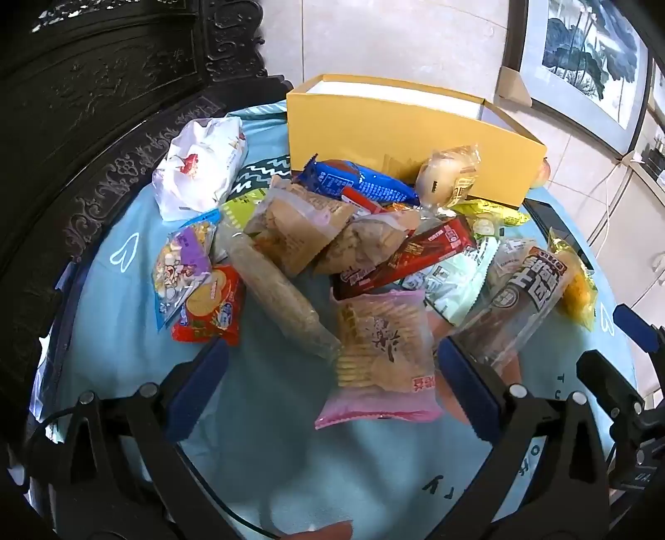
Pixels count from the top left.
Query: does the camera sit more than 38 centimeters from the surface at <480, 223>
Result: nope
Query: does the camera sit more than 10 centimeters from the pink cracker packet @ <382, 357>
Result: yep
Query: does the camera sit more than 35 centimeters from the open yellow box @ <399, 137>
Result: nope
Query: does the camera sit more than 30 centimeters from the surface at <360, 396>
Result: nope
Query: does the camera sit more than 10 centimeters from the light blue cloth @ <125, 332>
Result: yep
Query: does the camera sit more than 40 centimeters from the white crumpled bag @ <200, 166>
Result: nope
